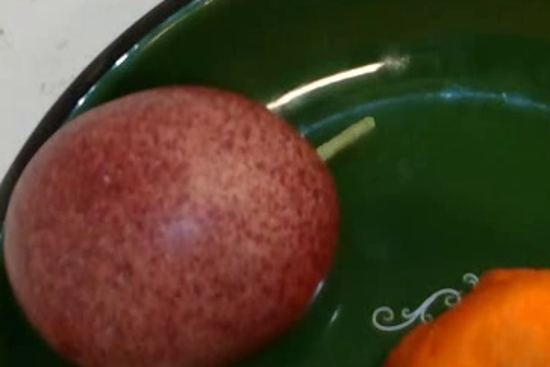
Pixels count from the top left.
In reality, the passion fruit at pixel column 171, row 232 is 2.6in wide.
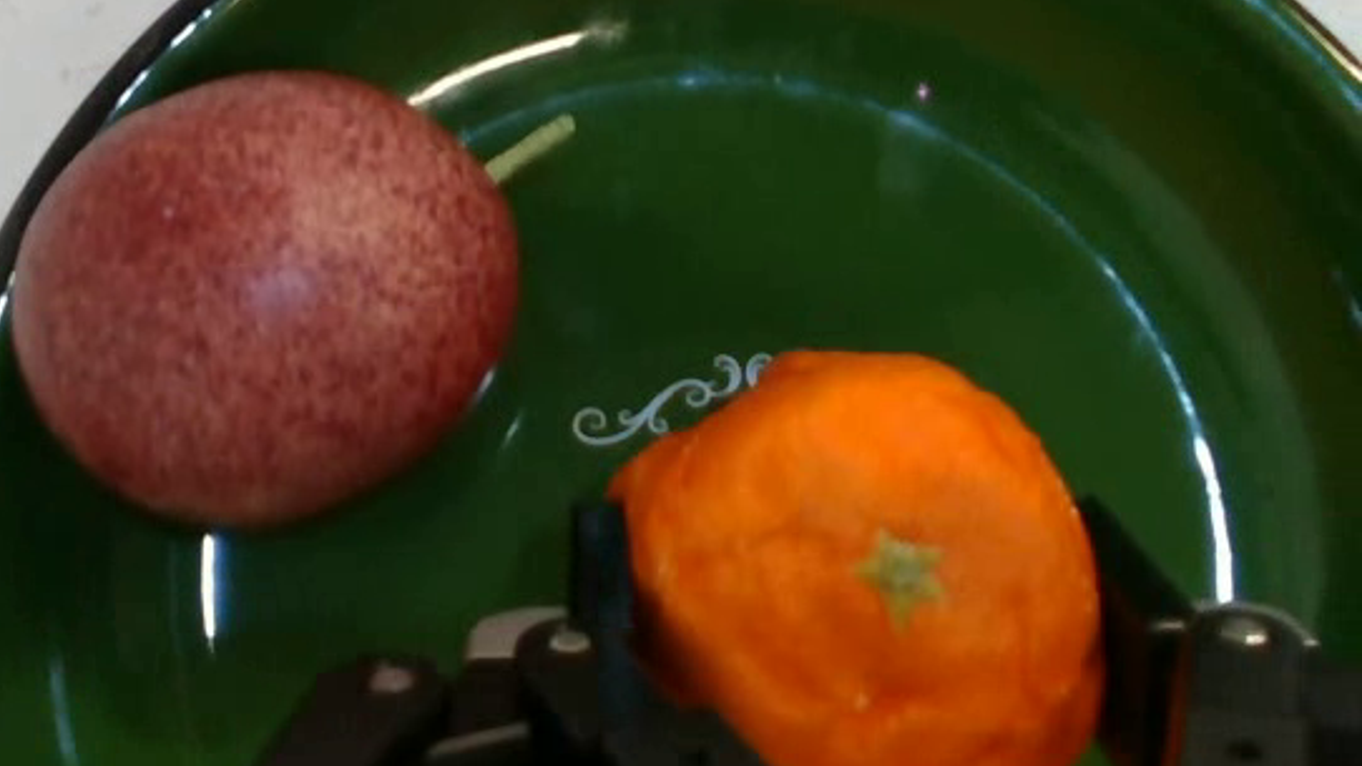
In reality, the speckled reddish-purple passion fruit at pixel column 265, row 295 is 2.6in wide.
